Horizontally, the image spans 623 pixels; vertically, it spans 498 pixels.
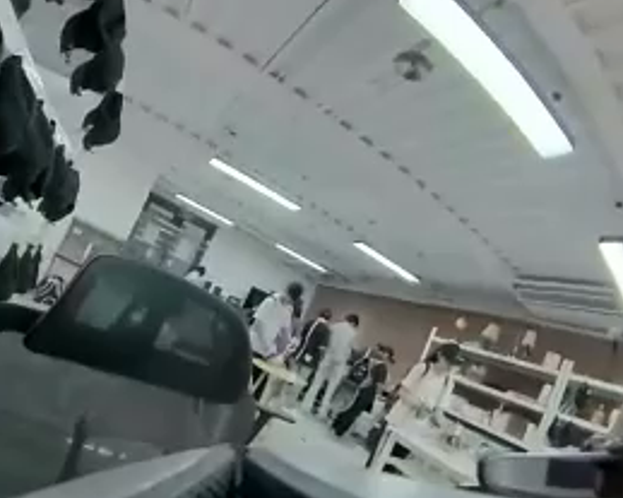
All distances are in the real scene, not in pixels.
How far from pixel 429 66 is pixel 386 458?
2535mm

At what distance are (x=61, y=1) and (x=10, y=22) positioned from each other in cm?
16.1

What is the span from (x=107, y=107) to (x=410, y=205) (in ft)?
10.802

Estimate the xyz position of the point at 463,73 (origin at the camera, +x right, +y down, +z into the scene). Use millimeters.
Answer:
(954, -1071, 2130)

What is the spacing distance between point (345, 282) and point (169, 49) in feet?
14.788

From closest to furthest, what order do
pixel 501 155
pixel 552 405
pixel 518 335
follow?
pixel 501 155, pixel 552 405, pixel 518 335

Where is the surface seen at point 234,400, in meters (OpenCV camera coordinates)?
(-0.127, 0.264, 0.588)

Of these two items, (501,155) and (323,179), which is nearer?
(501,155)

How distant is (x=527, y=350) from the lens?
4.134 meters

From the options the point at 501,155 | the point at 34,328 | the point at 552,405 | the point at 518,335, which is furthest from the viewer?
the point at 518,335

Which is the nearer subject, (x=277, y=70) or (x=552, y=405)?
(x=277, y=70)

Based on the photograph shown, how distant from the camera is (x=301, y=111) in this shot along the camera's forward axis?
316.9 cm

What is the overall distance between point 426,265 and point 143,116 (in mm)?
4542

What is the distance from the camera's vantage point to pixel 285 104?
3155mm

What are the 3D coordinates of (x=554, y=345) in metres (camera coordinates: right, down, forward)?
(2.889, 1.073, 3.962)

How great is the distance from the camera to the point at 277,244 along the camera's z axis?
17.539ft

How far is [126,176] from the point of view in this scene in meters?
4.658

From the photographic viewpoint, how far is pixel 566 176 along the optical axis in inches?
99.58

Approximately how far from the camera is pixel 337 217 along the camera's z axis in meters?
5.141

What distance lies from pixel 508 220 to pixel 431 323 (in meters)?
2.227

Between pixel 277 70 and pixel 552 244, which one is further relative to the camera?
pixel 552 244

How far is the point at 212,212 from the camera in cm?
505.6

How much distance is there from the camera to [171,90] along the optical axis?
354.7 centimetres
